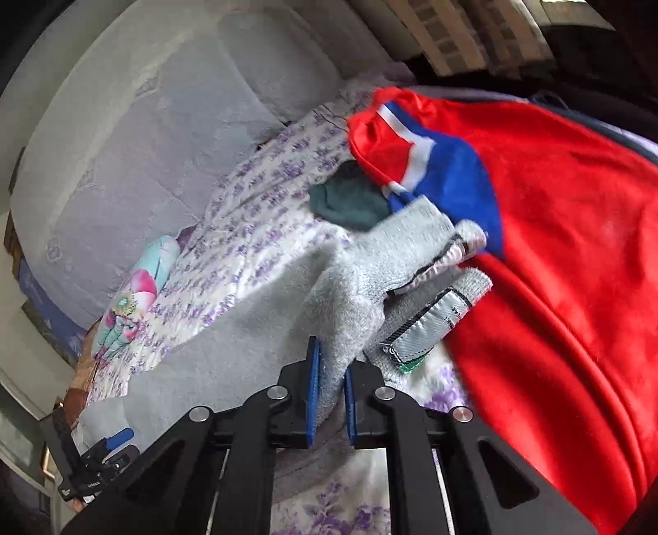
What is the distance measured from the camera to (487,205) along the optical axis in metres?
0.140

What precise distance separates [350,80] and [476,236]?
76.4 centimetres

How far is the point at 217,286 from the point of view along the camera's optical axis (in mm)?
407

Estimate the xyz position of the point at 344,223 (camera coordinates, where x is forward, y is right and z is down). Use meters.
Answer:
(0.298, 0.017, -0.068)

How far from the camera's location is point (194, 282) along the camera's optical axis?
0.541m

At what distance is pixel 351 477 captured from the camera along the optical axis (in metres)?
0.101

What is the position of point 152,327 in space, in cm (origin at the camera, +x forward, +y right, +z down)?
(51.8, -45.2, 12.0)

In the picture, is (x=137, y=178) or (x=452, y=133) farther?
(x=137, y=178)

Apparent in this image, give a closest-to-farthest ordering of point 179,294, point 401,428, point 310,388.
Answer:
point 401,428 < point 310,388 < point 179,294

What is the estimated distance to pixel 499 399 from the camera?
8.5 centimetres

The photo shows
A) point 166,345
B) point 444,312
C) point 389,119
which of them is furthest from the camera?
point 166,345

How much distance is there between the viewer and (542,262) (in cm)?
9.4

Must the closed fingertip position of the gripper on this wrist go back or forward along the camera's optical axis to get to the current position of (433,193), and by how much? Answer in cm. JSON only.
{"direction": "forward", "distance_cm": 5.2}

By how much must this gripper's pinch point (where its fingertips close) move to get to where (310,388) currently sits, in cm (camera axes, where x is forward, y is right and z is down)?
(-4.7, -0.8, 0.1)

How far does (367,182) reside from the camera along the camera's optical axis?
1.030 feet

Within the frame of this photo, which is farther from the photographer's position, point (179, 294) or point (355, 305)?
point (179, 294)

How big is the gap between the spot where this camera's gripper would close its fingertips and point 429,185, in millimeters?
156

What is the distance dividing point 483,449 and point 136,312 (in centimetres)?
77.8

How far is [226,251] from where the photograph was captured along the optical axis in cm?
55.3

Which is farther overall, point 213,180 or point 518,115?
point 213,180

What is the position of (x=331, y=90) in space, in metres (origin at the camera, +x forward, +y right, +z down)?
(0.631, 0.002, -0.593)

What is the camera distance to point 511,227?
118 millimetres

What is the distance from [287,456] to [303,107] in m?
0.831

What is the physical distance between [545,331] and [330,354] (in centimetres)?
9.9

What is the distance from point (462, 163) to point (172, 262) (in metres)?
0.919

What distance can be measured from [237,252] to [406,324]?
17.21 inches

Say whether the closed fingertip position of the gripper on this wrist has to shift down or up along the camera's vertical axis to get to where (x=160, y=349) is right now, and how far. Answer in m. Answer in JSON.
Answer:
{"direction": "down", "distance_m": 0.099}
